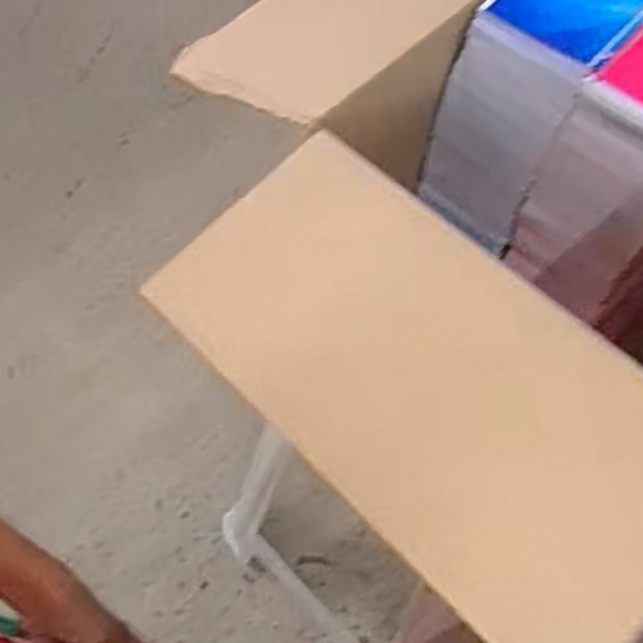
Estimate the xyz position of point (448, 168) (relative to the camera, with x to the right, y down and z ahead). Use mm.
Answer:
(95, -118, 622)

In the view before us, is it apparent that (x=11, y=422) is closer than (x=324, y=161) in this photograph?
No

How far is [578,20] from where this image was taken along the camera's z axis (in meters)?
0.518

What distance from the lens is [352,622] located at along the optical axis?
1.161 meters

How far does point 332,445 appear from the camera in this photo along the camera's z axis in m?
0.381

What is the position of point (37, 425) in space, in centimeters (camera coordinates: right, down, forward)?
(-45.4, 16.6, 125.6)

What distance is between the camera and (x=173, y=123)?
1546 mm

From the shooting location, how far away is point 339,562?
3.882 feet

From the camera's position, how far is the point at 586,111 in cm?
51.2

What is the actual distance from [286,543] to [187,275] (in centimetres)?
83.1

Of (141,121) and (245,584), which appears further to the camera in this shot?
(141,121)

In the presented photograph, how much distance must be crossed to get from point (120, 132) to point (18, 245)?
30.0cm

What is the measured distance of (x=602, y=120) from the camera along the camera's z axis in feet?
1.670

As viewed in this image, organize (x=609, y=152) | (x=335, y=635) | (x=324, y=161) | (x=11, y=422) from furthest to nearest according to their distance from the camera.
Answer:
(x=11, y=422) → (x=335, y=635) → (x=609, y=152) → (x=324, y=161)

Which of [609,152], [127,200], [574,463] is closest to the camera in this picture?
[574,463]

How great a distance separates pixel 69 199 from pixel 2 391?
1.265 ft

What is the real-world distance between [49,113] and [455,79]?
4.131ft

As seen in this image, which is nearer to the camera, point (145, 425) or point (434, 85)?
point (434, 85)

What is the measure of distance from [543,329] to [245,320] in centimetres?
14.4

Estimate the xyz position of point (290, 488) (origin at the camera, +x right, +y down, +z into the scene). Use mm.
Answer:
(-49, 242, 1200)

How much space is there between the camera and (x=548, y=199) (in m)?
0.578

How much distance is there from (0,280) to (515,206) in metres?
1.070

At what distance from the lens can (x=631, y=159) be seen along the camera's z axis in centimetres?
51.5
